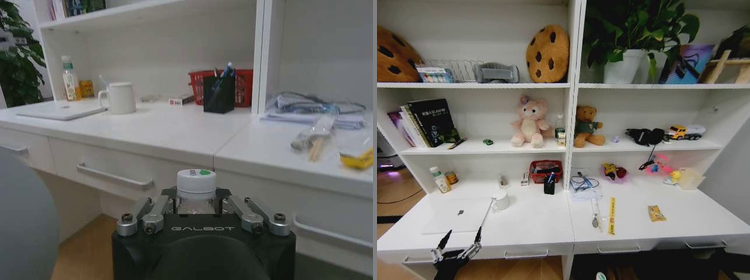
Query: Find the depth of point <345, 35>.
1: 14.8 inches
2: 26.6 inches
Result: 2: 26.6 inches
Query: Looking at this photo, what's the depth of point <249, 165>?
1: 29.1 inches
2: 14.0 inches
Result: 2: 14.0 inches
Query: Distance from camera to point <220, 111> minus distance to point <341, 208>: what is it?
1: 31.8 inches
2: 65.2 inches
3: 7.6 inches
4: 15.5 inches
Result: 4: 15.5 inches
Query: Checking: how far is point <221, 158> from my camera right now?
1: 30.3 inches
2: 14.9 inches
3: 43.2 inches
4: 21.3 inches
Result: 2: 14.9 inches
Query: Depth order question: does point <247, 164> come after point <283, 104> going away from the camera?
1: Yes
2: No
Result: 2: No
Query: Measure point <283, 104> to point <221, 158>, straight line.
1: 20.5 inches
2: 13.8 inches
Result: 2: 13.8 inches
